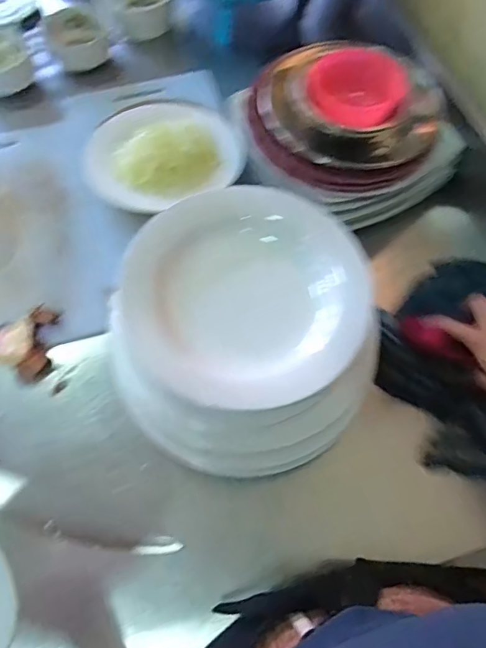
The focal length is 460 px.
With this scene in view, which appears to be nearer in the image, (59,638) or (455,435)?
(59,638)

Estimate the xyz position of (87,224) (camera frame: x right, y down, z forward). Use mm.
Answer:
(-201, -129, 594)

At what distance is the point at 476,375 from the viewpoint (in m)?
0.457

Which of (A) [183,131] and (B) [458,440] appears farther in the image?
(A) [183,131]

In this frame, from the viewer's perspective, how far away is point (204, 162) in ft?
1.906

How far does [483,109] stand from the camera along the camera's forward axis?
540 millimetres

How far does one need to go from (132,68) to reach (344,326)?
0.575m

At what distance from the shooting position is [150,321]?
401 millimetres

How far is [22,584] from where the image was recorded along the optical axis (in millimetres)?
449

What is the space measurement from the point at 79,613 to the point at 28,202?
487 millimetres

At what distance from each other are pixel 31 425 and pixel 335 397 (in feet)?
1.069

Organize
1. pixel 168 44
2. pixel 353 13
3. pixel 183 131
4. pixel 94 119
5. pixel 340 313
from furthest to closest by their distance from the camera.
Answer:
pixel 168 44 > pixel 353 13 > pixel 94 119 > pixel 183 131 > pixel 340 313

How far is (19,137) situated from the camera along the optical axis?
0.672m

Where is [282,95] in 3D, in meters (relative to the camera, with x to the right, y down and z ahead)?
(0.047, -0.271, 0.546)

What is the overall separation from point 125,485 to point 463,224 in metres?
0.524

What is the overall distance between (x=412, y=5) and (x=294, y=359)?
55.7cm

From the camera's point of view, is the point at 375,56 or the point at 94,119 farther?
the point at 94,119

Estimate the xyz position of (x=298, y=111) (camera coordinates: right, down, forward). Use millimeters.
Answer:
(63, -244, 529)

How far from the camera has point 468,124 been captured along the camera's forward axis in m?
0.562

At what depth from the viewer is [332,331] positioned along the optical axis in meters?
0.409

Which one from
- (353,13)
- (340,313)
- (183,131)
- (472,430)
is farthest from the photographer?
(353,13)

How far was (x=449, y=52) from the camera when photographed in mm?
575

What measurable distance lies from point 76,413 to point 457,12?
64.8 centimetres
